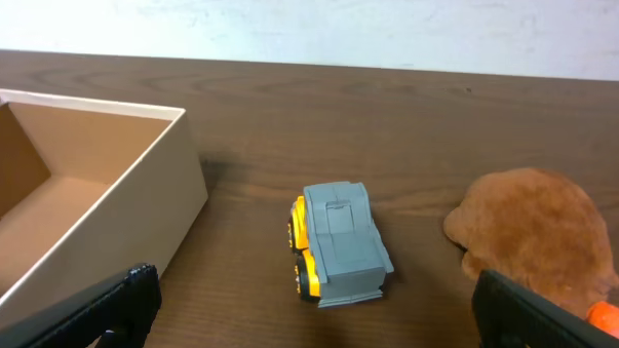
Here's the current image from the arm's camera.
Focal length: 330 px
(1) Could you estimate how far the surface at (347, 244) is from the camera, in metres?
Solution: 0.220 metres
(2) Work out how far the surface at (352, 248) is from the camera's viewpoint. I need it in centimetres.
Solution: 21.7 centimetres
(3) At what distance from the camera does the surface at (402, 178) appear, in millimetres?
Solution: 364 millimetres
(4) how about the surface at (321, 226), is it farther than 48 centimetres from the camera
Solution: No
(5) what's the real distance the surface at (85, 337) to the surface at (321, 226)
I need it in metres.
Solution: 0.166 metres
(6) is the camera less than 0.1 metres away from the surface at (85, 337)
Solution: Yes
